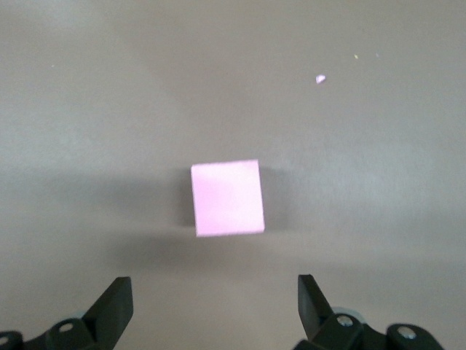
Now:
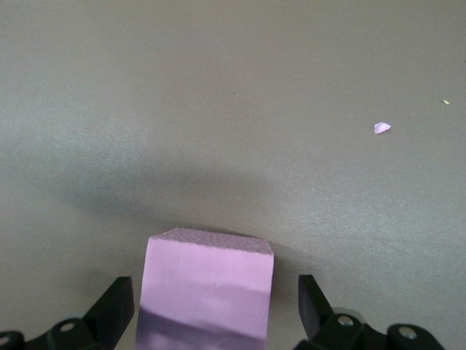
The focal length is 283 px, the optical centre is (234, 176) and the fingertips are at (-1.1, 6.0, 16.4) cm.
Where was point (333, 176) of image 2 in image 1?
[296, 113]
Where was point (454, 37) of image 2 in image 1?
[355, 15]
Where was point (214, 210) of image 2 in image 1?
[225, 147]
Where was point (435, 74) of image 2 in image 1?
[347, 40]
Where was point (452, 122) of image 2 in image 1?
[361, 68]
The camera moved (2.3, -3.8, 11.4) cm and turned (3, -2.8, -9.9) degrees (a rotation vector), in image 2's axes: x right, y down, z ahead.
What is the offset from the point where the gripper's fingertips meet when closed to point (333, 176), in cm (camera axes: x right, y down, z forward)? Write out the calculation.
In image 1: (296, 113)
Lens distortion: small
Corrected for the turn = (296, 113) rotated by (-3, 2.8, 9.9) degrees = (319, 140)
Disparity in y = 140 − 176 = -36 px
Pixels from centre = 140 − 176 = -36 px
Depth = (focal length × move down − pixels from centre × move ahead) ÷ disparity = (283 × (-3.8) − (-36) × 11.4) ÷ (-36) = (-1075.4 − (-410.4)) ÷ (-36) = -665 ÷ (-36) = 18.5 cm
Right of the camera = (x − centre x) × depth ÷ focal length = (333 − 234) × 18.5 ÷ 283 = 6.5 cm
Down from the camera = (y − centre y) × depth ÷ focal length = (176 − 176) × 18.5 ÷ 283 = 0.0 cm
Offset = (right, down, depth) − fingertips = (6.5, 0.0, 18.5) − (-1.1, 6.0, 16.4) = (7.6, -6.0, 2.1) cm
Would closing now pinch that exact spot? no
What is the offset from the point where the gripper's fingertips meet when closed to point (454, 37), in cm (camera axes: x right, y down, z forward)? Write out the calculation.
In image 1: (355, 15)
Lens distortion: small
Corrected for the turn = (355, 15) rotated by (-3, 2.8, 9.9) degrees = (393, 54)
Disparity in x = 393 − 454 = -61 px
Pixels from centre = 393 − 234 = 159 px
Depth = (focal length × move right − pixels from centre × move ahead) ÷ disparity = (283 × 2.3 − 159 × 11.4) ÷ (-61) = (650.9 − 1812.6) ÷ (-61) = -1161.7 ÷ (-61) = 19.0 cm
Right of the camera = (x − centre x) × depth ÷ focal length = (454 − 234) × 19.0 ÷ 283 = 14.8 cm
Down from the camera = (y − centre y) × depth ÷ focal length = (37 − 176) × 19.0 ÷ 283 = -9.3 cm
Offset = (right, down, depth) − fingertips = (14.8, -9.3, 19.0) − (-1.1, 6.0, 16.4) = (15.9, -15.3, 2.6) cm
Would closing now pinch that exact spot? no
